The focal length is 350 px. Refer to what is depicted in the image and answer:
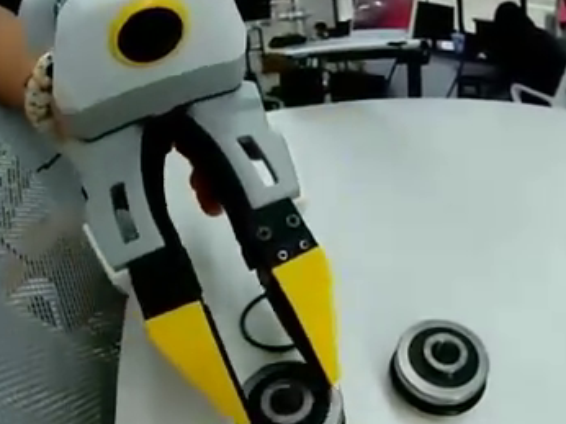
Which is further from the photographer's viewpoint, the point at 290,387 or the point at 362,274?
the point at 362,274

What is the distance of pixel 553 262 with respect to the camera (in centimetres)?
18.8

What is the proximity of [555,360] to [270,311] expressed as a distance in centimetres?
15.9

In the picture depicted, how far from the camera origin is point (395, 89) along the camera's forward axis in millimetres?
2045

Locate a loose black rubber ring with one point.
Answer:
(257,326)

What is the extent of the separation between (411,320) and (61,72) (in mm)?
191

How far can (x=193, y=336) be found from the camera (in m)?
0.11

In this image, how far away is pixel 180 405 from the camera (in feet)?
0.44

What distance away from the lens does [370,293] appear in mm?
184

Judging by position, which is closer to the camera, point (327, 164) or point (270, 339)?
point (270, 339)

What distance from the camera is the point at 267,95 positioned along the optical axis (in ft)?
11.16

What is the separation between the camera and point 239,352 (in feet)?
0.52

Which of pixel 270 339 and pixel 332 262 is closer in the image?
pixel 270 339

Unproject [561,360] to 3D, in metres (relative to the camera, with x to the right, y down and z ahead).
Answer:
(0.146, 0.068, 0.124)

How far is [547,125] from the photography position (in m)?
0.51

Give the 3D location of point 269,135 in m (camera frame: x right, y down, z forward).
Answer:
(-0.006, -0.033, 0.144)

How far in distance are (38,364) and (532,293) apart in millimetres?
288

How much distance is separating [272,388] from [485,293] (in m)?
0.14
